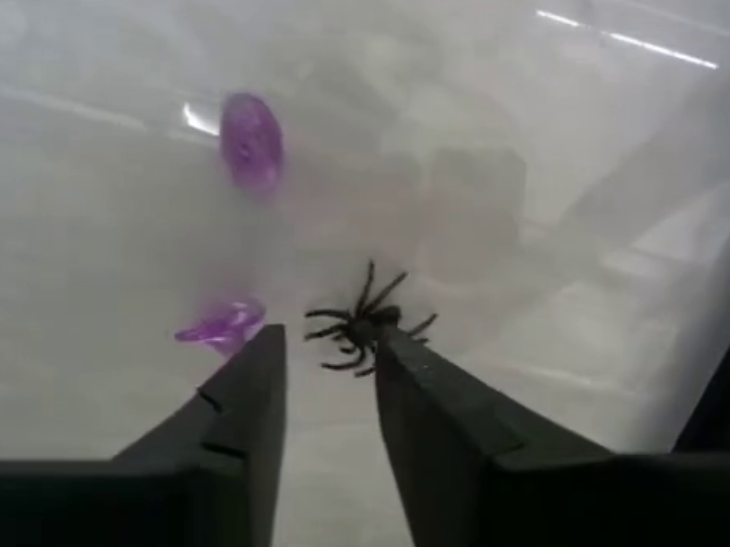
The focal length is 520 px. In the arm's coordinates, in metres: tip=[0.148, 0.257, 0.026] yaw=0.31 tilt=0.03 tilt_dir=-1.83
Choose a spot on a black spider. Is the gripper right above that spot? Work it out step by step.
Black spider: at (361, 325)
Where the gripper would land: (333, 280)
Offset right in the image ≈ 0.009 m
Offset up in the image ≈ -0.012 m
Image right, in the arm's axes = (cos(yaw), sin(yaw)) = (cos(0.31), sin(0.31)) = (0.952, 0.305)
Image up, in the arm's axes = (-sin(yaw), cos(yaw)) = (-0.305, 0.952)
Move = offset right × image right + offset up × image up = 0.009 × (0.952, 0.305) + (-0.012) × (-0.305, 0.952) = (0.012, -0.009) m
Target = tip + move = (0.148, 0.257) + (0.012, -0.009) = (0.160, 0.248) m
Distance to move = √(0.012² + (-0.009)²) = 0.015 m
Lined up (within 0.02 m)? 0.015 < 0.02, so yes
